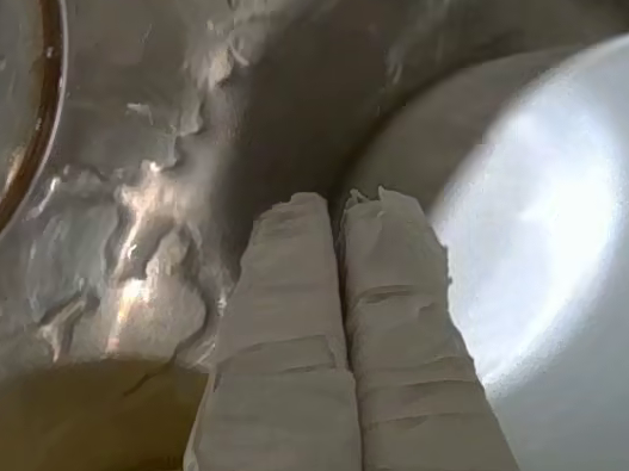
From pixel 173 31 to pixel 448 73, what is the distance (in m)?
0.074

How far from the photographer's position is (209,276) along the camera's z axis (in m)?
0.184

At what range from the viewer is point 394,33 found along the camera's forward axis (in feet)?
0.621

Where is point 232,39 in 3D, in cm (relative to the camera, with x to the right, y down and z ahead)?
(-1.9, -4.3, 17.0)

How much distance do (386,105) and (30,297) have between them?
9.6 cm

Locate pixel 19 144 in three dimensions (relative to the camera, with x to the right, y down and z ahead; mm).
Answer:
(-61, -19, 154)

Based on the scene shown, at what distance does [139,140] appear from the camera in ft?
0.543

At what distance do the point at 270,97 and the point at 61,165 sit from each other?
50 mm

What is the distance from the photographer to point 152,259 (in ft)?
0.573

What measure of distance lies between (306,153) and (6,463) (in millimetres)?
101

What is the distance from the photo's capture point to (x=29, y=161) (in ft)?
0.511

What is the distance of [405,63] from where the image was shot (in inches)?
7.61

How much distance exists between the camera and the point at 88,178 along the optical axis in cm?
16.3

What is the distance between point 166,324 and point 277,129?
0.175 feet

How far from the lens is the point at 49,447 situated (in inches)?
6.84

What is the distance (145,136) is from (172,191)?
0.56 inches

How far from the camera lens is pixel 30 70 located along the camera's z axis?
0.496ft

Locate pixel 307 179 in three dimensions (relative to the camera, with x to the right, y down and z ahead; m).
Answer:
(-0.002, -0.014, 0.189)
